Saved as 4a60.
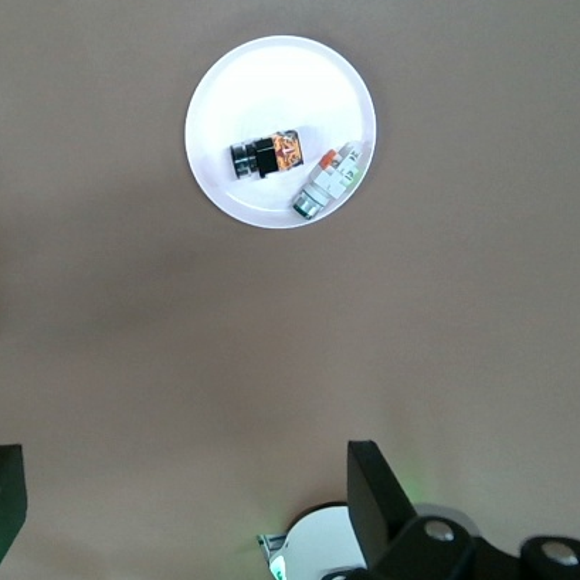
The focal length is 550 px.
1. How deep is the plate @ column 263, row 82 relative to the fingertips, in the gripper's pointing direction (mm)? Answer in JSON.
{"estimate_mm": 391}
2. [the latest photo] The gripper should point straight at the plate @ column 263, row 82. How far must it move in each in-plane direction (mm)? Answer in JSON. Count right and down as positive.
{"right_mm": 55, "down_mm": -181}
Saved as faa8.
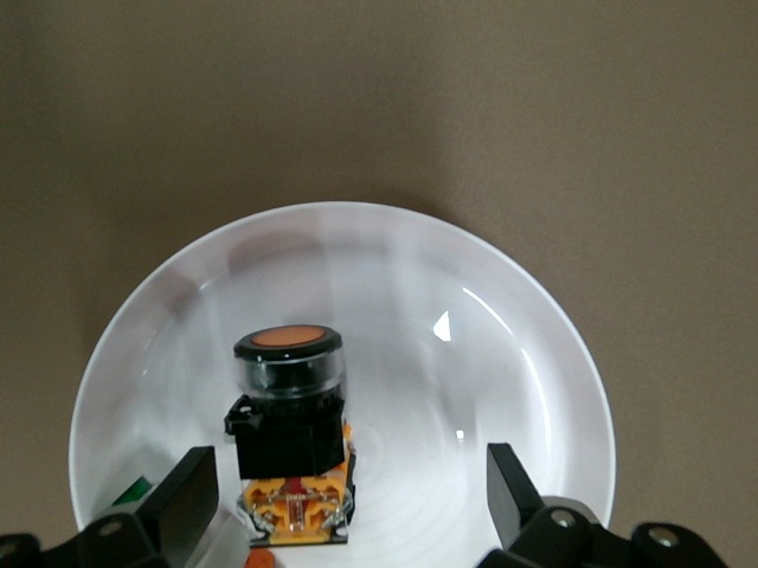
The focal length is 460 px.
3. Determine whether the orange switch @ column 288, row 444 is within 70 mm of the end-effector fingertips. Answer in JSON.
{"estimate": true}
